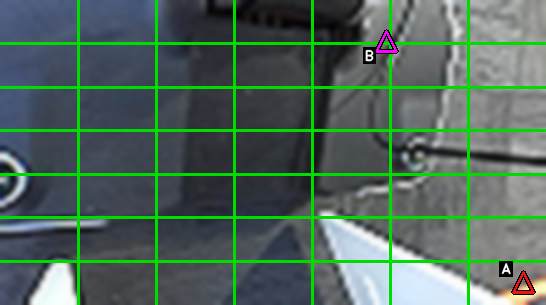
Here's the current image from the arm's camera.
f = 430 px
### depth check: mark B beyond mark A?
no

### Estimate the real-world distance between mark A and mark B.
about 1116 mm

